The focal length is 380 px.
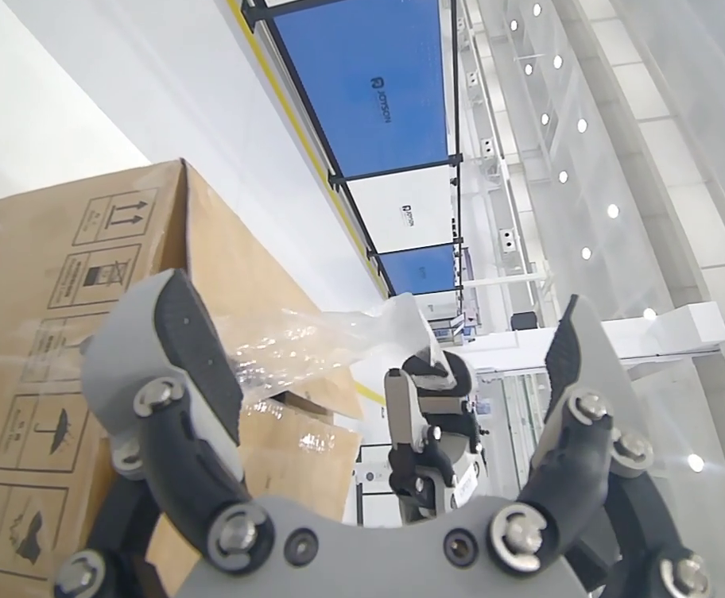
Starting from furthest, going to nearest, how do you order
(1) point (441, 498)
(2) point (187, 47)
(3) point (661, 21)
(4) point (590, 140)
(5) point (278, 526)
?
(4) point (590, 140)
(3) point (661, 21)
(2) point (187, 47)
(1) point (441, 498)
(5) point (278, 526)

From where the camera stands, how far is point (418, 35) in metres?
2.118

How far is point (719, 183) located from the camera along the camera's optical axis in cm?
443.5

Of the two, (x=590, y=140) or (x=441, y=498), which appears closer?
(x=441, y=498)

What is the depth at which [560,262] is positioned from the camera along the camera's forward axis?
637.8 centimetres

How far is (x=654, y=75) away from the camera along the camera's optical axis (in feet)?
15.872

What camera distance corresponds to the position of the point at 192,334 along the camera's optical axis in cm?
9.9

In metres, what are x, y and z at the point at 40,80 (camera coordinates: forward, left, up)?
(0.302, 0.268, 0.180)

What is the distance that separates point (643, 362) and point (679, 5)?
4.753m

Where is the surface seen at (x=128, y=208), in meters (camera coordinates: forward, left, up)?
(0.216, 0.133, 0.052)

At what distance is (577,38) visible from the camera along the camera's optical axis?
218.53 inches

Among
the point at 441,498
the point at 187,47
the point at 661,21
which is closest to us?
the point at 441,498

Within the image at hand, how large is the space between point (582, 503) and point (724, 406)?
6605 millimetres

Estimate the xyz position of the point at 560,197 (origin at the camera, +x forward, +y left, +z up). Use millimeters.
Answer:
(6504, -3546, 1821)

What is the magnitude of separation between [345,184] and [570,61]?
518.5cm

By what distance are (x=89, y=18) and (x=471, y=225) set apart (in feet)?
19.539

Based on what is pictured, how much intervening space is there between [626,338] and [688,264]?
1349 mm

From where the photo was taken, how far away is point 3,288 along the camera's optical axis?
0.704ft

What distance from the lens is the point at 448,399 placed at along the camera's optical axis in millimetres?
293

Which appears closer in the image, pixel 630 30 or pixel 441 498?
pixel 441 498

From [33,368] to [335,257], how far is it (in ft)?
10.039

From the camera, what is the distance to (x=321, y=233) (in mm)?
2908

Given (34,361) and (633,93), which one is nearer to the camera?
(34,361)
